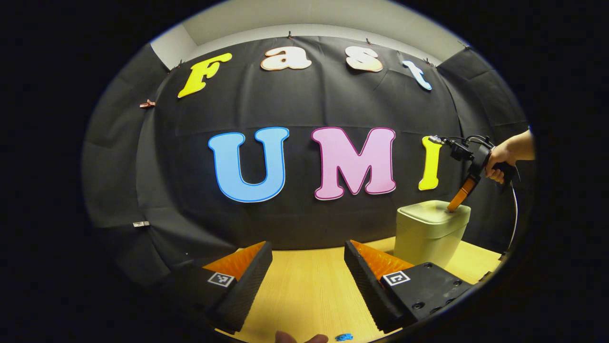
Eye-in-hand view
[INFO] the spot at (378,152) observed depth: 56.7 centimetres
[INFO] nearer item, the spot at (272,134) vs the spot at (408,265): The spot at (408,265)
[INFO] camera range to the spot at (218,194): 58.5 centimetres
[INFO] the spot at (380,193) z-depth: 58.4 centimetres
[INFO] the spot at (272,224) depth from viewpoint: 61.7 centimetres
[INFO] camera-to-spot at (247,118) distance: 55.6 centimetres
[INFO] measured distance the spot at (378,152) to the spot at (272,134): 43.4 centimetres
